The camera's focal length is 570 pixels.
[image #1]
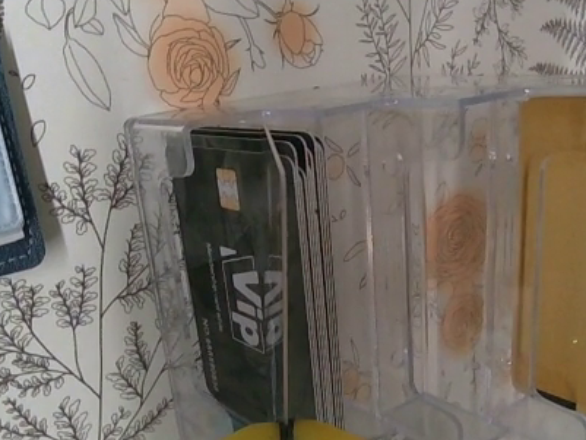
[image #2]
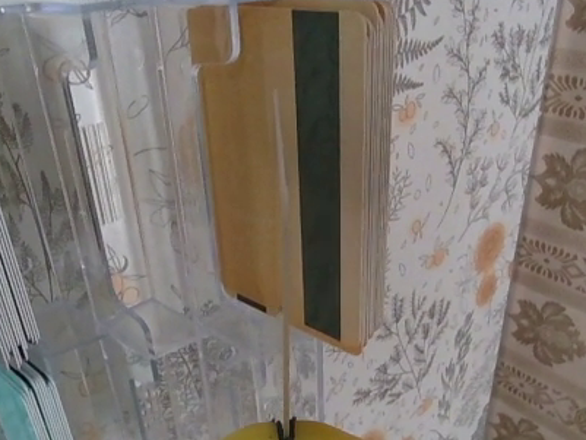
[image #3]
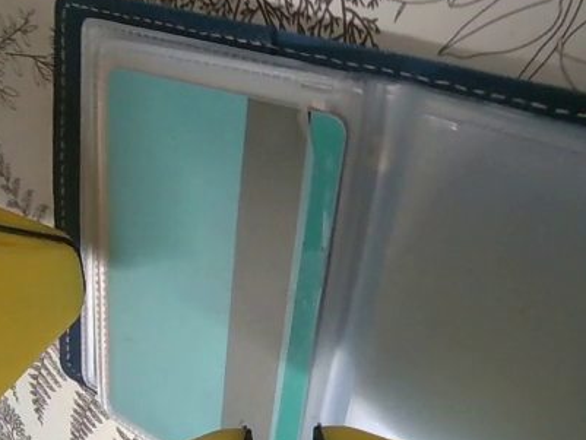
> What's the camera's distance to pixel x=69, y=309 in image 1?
around 16.4 cm
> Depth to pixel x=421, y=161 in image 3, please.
around 9.3 cm
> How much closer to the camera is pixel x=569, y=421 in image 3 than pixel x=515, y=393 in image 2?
47.7 cm
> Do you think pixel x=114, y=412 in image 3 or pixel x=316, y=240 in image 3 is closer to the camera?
pixel x=316, y=240 in image 3
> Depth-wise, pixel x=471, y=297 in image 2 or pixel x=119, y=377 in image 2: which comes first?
pixel x=119, y=377 in image 2
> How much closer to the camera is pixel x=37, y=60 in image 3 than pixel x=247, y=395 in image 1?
2.5 cm
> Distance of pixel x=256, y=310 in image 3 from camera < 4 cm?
no
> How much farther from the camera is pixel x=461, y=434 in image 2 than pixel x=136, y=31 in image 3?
40.9 cm
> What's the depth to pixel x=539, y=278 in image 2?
around 50.6 cm
